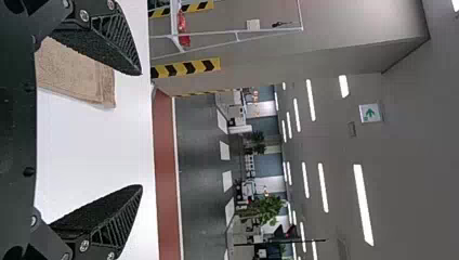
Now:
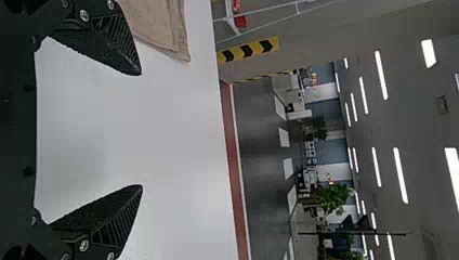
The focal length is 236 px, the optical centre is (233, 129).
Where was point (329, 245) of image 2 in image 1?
[263, 255]
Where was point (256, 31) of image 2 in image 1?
[199, 51]
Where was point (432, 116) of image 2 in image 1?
[346, 138]
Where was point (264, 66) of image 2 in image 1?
[206, 84]
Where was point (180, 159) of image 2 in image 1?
[107, 180]
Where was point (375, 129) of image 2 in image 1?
[305, 146]
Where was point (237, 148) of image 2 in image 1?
[176, 161]
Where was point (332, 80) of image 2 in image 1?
[272, 99]
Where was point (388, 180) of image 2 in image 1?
[314, 192]
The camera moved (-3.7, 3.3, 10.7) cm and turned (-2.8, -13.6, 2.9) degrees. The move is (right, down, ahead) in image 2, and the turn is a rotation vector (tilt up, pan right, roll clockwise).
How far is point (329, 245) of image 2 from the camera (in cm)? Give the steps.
In image 1: (263, 255)
Lens distortion: small
Corrected for the turn = (263, 255) rotated by (2.8, 13.6, -2.9) degrees = (328, 245)
Disparity in x = 328 - 329 = -1 px, too small to triangulate
Depth by eye ≈ 1033.3 cm
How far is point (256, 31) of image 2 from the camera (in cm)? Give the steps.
In image 1: (199, 51)
Lens distortion: small
Corrected for the turn = (199, 51) rotated by (2.8, 13.6, -2.9) degrees = (251, 39)
Disparity in y = 39 - 31 = 8 px, too small to triangulate
Depth by eye ≈ 216.7 cm
